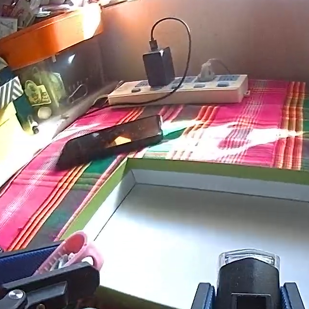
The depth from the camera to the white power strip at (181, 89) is 0.500 m.
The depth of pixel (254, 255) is 0.108 m.
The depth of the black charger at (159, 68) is 0.518 m.
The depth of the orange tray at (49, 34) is 0.548 m.
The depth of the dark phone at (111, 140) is 0.428 m.
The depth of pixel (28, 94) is 0.690 m.
